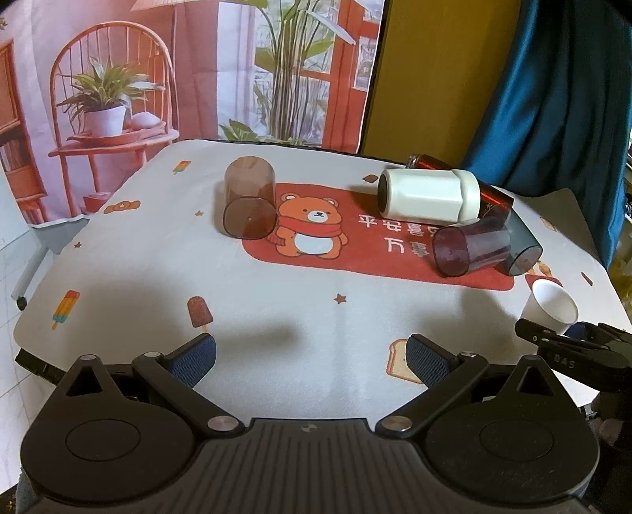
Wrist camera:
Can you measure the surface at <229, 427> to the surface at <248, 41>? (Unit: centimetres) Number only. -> 72.2
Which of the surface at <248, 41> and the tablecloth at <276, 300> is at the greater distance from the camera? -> surface at <248, 41>
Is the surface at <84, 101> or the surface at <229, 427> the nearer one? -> surface at <229, 427>
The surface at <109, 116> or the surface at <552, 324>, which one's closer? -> surface at <552, 324>
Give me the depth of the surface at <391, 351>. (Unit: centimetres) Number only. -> 25.4
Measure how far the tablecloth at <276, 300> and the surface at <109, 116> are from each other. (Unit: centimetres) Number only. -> 70.7
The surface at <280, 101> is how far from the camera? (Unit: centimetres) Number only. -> 63.7
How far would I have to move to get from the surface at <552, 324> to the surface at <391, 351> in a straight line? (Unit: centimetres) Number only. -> 15.6
